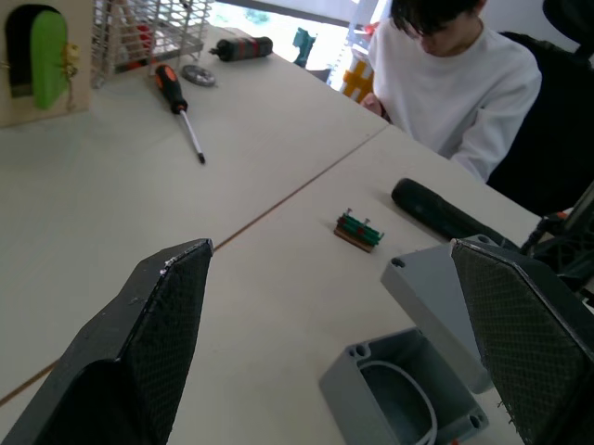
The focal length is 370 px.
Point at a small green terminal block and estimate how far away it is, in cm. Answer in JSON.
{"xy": [359, 231], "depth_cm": 37.2}
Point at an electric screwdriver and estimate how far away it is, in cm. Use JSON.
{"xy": [445, 213], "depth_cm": 44.7}
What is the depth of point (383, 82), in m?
0.920
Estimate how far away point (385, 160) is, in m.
0.565
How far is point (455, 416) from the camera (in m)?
0.230
